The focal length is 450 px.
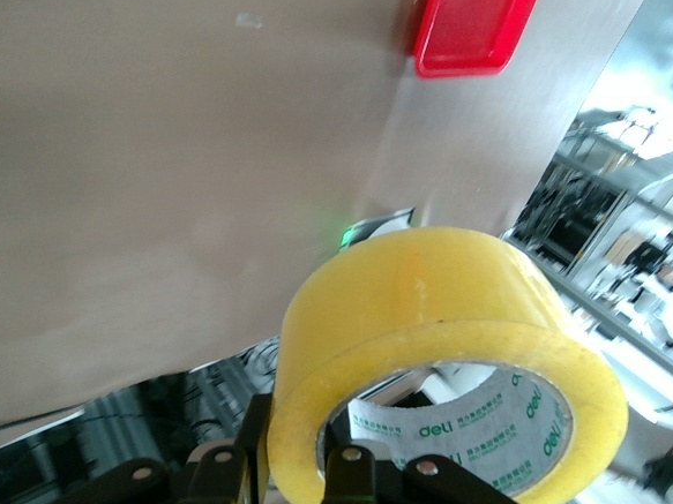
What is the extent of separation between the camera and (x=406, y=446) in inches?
7.15

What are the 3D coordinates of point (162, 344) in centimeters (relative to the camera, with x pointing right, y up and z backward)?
(-29.8, -15.8, -75.8)

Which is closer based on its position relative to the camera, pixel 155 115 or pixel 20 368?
pixel 155 115

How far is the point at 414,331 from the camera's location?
0.110 m

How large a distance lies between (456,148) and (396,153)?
0.641 ft

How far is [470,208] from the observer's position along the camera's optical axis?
1206 mm

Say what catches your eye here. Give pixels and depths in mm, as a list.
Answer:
- tape (451,350): 113 mm

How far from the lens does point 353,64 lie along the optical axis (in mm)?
649

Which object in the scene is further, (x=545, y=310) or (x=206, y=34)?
(x=206, y=34)

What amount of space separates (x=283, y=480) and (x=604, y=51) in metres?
1.344

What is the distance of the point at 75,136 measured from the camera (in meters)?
0.469

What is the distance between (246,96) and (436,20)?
1.118ft

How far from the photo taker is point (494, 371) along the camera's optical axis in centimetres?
18.4

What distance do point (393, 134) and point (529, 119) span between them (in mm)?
492

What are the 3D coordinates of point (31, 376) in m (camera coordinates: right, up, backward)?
(-0.434, -0.178, -0.624)

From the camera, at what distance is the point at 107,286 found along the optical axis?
2.012 ft

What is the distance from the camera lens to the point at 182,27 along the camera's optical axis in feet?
1.545

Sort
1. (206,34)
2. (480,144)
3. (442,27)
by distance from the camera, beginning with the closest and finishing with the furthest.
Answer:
(206,34) → (442,27) → (480,144)
